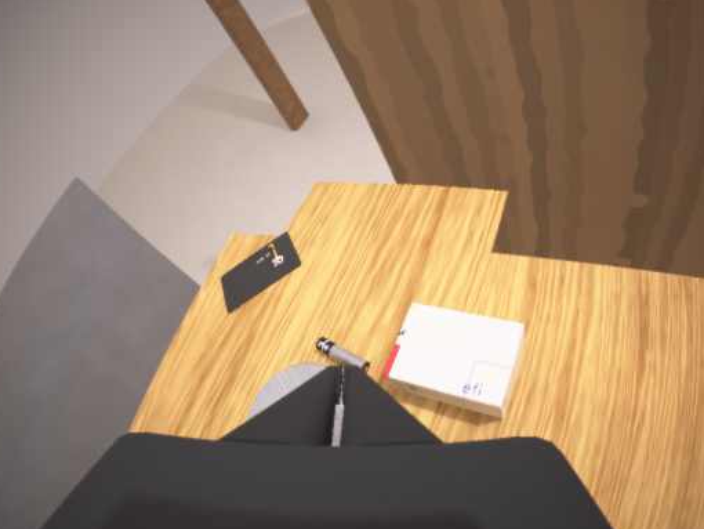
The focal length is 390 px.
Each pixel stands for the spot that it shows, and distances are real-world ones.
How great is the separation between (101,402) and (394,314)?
0.585 meters

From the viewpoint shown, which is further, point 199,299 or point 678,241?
point 678,241

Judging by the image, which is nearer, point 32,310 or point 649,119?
point 649,119

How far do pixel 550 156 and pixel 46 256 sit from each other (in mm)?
818

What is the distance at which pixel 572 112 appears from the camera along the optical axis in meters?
0.478

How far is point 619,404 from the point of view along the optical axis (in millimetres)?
177

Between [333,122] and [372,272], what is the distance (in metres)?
2.062

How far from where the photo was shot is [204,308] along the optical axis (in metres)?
0.371

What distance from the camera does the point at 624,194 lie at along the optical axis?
0.546 meters

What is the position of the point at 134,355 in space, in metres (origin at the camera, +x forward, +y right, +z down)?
(0.615, -0.397, 0.162)

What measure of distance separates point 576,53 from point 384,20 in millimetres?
270

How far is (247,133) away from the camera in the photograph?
2.614 m

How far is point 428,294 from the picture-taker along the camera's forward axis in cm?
27.5

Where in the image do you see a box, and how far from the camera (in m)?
(457, 358), 0.209 m

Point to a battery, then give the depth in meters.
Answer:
(341, 354), 0.263 meters

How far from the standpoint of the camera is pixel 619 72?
1.272ft

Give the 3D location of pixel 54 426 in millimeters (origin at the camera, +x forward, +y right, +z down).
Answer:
(471, -499, 261)

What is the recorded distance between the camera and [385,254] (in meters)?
0.313

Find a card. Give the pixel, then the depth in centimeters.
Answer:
(260, 271), 36.4 centimeters

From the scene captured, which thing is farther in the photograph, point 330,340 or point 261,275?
point 261,275
